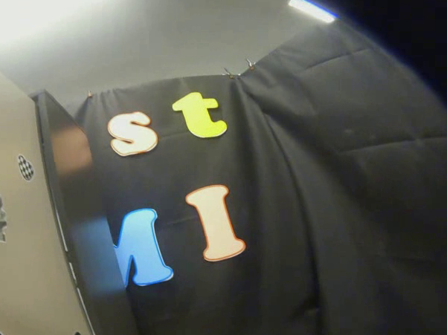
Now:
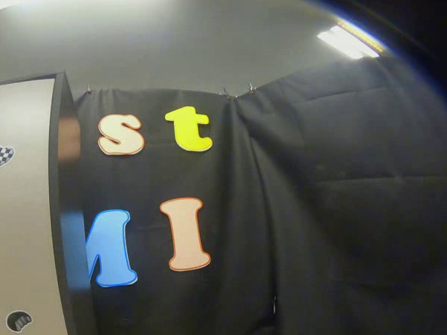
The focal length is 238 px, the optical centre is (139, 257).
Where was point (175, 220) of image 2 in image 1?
[203, 210]
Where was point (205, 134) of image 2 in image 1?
[217, 117]
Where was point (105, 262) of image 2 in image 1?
[139, 262]
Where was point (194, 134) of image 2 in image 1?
[206, 119]
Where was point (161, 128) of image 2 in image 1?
[171, 119]
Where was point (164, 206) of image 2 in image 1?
[190, 198]
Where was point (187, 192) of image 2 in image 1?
[211, 180]
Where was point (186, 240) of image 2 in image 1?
[217, 229]
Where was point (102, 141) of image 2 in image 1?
[115, 143]
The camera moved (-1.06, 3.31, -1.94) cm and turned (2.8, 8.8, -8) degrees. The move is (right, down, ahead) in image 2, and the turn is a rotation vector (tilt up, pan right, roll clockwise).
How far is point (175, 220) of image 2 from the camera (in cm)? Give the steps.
In image 1: (203, 210)
Lens distortion: too large to triangulate
Estimated depth ≈ 92.9 cm
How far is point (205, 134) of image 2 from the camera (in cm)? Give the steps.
In image 1: (217, 117)
Lens distortion: too large to triangulate
Estimated depth ≈ 94.6 cm
